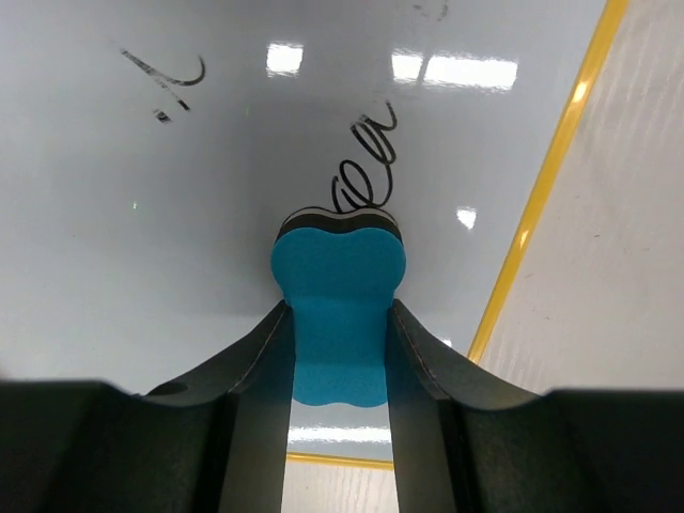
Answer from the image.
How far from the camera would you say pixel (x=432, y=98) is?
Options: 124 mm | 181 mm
124 mm
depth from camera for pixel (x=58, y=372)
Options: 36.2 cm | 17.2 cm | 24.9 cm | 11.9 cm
17.2 cm
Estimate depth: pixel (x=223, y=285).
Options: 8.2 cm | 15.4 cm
15.4 cm
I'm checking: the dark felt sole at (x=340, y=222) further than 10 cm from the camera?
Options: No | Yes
Yes
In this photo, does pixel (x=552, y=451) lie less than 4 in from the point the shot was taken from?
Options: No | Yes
Yes
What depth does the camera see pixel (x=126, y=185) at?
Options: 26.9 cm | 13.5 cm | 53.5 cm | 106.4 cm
13.5 cm
